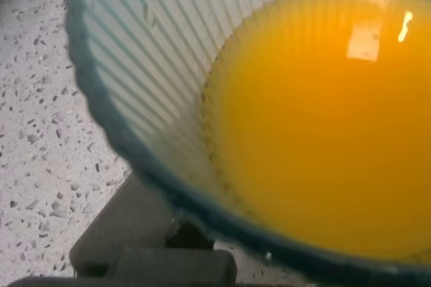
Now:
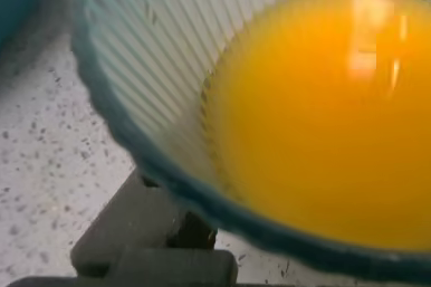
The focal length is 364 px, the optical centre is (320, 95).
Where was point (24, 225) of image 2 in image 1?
out of view
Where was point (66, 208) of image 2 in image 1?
[11, 203]
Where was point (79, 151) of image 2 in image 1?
[25, 134]
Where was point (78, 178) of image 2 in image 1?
[25, 166]
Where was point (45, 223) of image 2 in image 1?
out of view
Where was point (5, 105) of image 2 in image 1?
out of view
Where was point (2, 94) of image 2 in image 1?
out of view
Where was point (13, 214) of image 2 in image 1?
out of view
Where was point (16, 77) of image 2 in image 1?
out of view
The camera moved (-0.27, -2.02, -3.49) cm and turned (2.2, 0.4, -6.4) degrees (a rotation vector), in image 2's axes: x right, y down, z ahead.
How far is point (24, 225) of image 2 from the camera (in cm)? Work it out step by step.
In image 1: out of view, so can't triangulate
Estimated depth ≈ 16.3 cm
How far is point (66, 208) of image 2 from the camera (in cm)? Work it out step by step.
In image 1: (11, 203)
Lens distortion: small
Corrected for the turn = (11, 203) rotated by (-2.2, -0.4, 6.4) degrees = (-8, 183)
Parallax in x = -8 − 66 = -74 px
Pixels from centre = -8 − 320 = -328 px
Depth = (focal length × move right − pixels from centre × move ahead) ÷ parallax = (364 × (-0.27) − (-328) × (-3.49)) ÷ (-74) = (-98.28 − 1144.72) ÷ (-74) = -1243 ÷ (-74) = 16.8 cm
